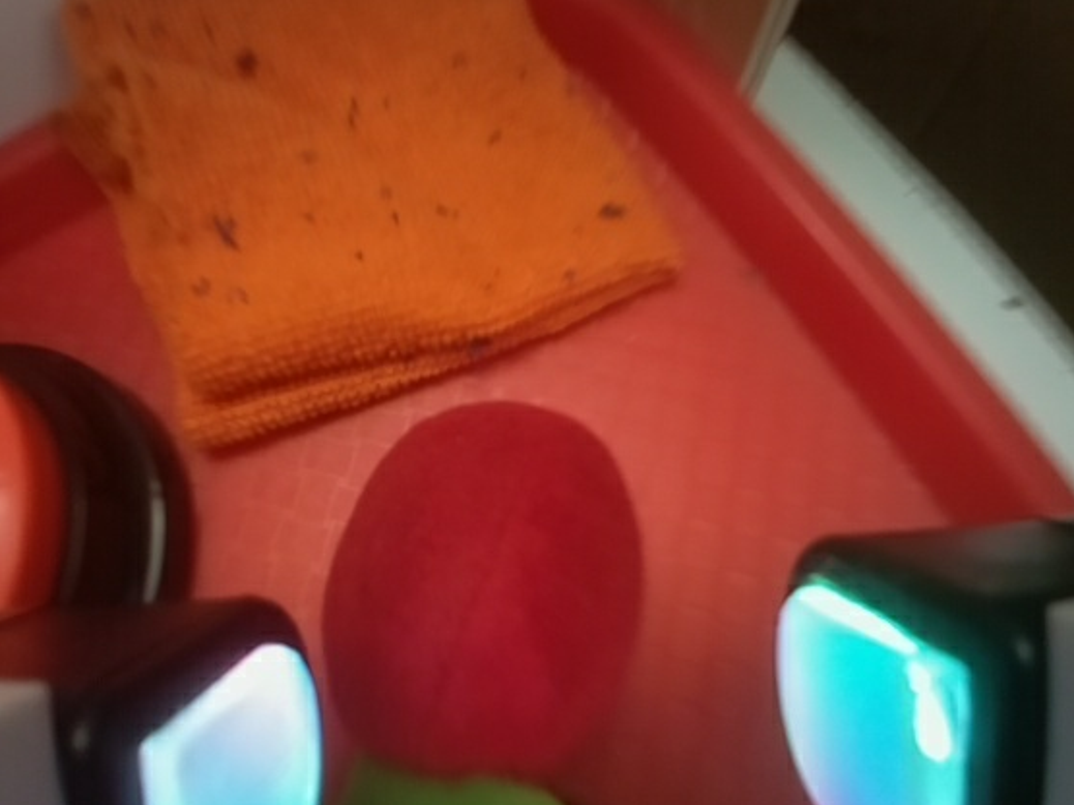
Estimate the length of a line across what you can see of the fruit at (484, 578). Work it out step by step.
Physical size ≈ 5.1 cm
Endpoints: (468, 773), (499, 401)
Size in the image = √((499 − 468)² + (773 − 401)²) = 373 px
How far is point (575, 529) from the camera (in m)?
0.085
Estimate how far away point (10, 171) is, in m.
0.132
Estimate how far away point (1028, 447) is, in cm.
11.6
